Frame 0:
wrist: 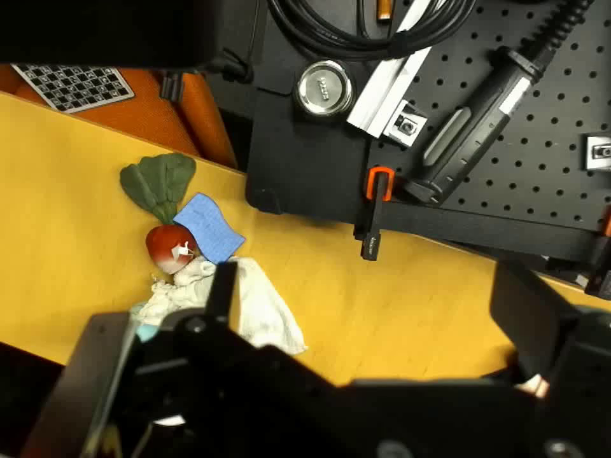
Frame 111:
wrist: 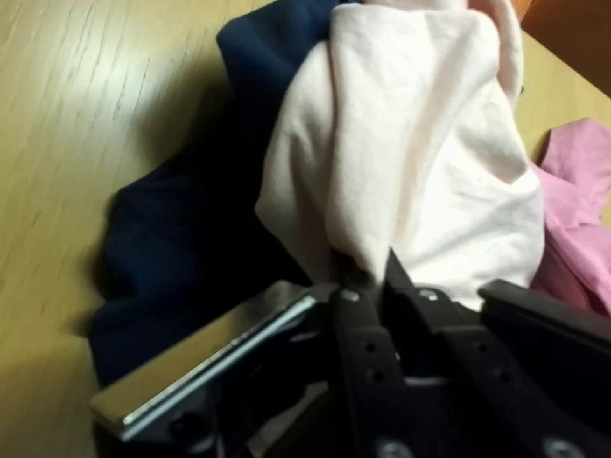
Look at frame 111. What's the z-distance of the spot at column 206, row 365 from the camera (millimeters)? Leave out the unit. 97
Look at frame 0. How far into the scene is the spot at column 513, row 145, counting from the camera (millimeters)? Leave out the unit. 647
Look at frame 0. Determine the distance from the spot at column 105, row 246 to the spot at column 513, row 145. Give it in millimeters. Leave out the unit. 684
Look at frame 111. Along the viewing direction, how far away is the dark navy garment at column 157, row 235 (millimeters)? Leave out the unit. 214
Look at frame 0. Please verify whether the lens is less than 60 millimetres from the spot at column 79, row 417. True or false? false
